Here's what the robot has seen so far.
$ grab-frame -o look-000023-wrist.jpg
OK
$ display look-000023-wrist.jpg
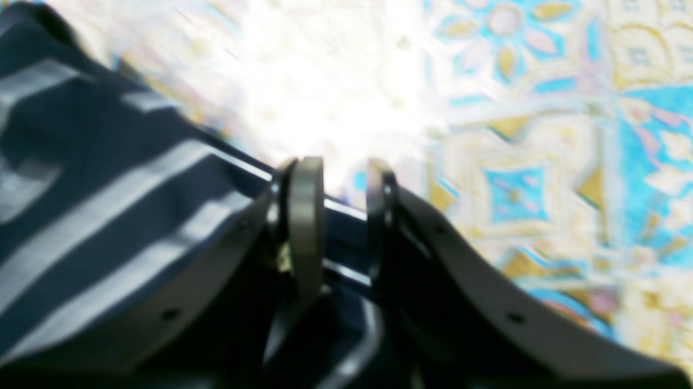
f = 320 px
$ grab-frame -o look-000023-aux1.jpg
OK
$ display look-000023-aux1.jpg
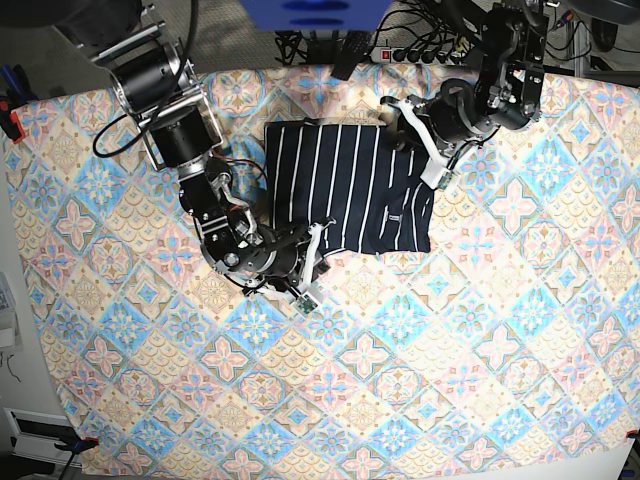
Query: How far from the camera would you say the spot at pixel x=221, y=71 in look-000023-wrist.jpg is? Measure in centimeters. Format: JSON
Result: {"estimate_cm": 16.6}
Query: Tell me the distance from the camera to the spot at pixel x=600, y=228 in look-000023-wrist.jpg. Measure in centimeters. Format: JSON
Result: {"estimate_cm": 14.5}
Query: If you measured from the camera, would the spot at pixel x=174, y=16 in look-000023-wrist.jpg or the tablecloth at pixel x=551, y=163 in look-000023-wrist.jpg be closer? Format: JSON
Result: {"estimate": "tablecloth at pixel x=551, y=163 in look-000023-wrist.jpg"}
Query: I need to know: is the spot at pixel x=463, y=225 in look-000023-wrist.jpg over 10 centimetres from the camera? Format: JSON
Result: {"estimate": true}
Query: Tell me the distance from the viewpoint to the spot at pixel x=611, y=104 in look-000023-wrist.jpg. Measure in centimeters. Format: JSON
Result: {"estimate_cm": 14.8}
